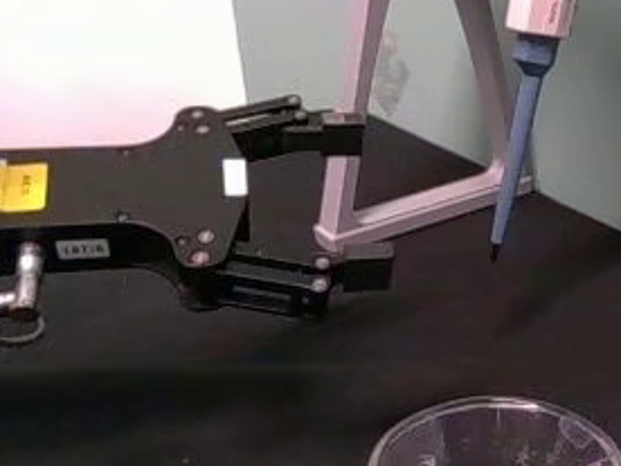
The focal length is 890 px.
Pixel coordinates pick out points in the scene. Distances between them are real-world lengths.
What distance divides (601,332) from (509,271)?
0.084 metres

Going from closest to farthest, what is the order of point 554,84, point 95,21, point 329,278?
1. point 329,278
2. point 554,84
3. point 95,21

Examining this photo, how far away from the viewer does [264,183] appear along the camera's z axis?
69.5 cm

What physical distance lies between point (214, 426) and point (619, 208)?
0.979 feet

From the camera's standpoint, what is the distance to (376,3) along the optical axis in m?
0.515

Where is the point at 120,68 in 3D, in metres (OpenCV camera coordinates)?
(-0.208, -0.183, 1.035)

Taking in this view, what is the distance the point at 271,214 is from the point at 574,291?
9.25 inches

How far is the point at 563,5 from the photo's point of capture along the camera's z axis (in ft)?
1.188

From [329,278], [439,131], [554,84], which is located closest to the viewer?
[329,278]

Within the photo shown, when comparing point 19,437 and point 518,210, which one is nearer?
point 19,437

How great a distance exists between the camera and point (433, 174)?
26.61 inches

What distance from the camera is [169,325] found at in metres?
0.502

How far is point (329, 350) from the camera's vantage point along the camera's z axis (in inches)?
18.16

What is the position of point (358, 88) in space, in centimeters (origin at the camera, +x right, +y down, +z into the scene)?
(3.0, -8.6, 53.1)

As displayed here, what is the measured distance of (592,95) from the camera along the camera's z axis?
551 mm

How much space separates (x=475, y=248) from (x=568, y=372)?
0.148 metres

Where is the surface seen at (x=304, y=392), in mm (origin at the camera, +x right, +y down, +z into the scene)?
(-2, 76, 428)

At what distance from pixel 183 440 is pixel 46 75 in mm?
696

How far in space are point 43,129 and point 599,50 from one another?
2.240 feet

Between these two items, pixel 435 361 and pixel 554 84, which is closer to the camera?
pixel 435 361

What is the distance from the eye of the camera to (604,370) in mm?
417

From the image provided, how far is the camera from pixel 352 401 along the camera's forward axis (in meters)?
0.417

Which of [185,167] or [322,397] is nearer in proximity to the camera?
[185,167]
